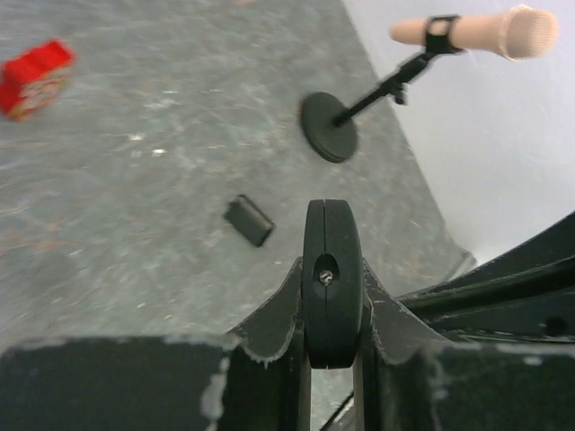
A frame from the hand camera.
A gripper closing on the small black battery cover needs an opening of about four centimetres.
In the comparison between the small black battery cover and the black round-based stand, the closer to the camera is the small black battery cover.
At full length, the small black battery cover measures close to six centimetres.
